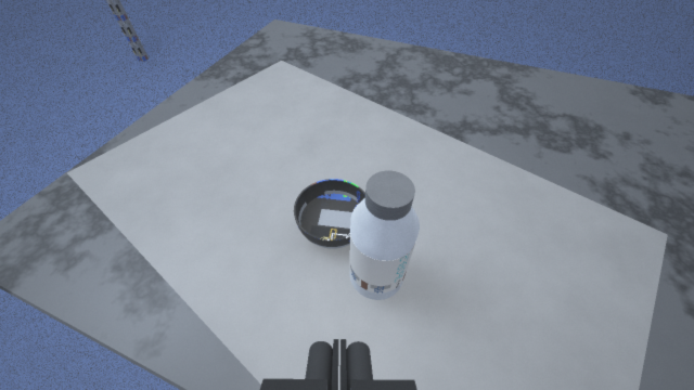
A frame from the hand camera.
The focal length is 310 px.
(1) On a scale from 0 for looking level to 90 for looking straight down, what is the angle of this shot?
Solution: 50 deg.
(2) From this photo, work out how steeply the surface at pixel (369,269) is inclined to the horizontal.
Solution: 90 deg.
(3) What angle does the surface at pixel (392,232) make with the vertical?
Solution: 25 deg.
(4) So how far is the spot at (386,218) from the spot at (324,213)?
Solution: 0.13 metres.
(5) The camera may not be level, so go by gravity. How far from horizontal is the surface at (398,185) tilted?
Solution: 0 deg.
